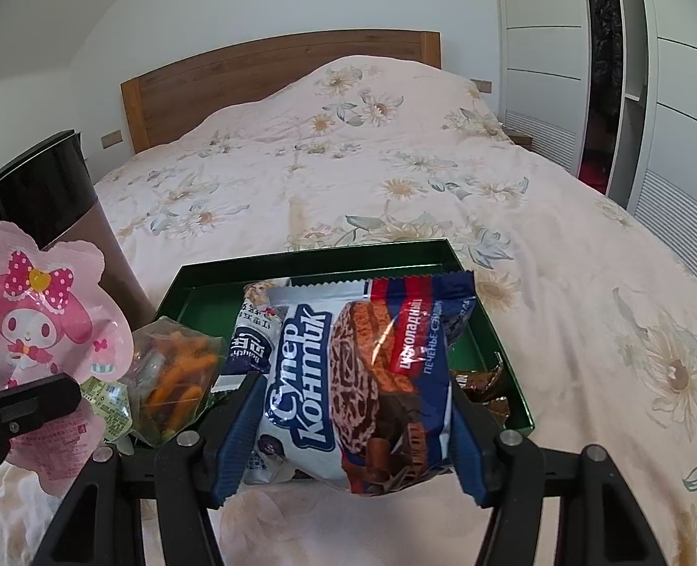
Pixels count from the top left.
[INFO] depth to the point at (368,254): 33.1 centimetres
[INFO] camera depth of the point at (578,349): 21.7 centimetres
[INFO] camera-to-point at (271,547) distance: 13.1 centimetres
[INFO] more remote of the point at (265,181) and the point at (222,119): The point at (222,119)
